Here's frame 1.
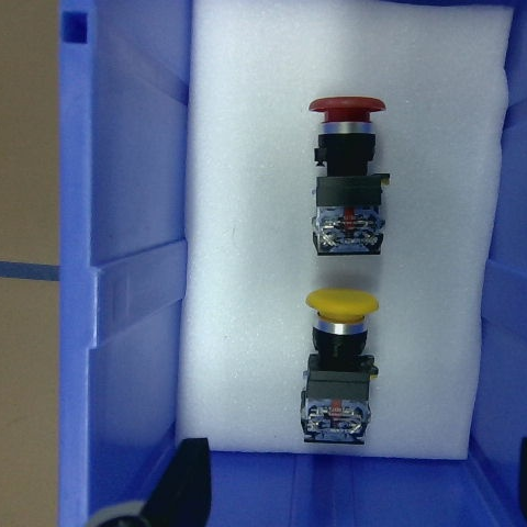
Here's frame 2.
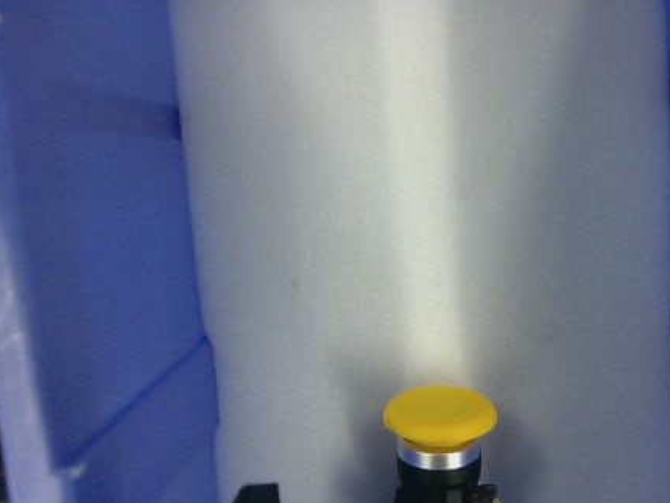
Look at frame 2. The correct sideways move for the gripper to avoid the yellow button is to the right.
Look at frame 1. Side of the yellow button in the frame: right.
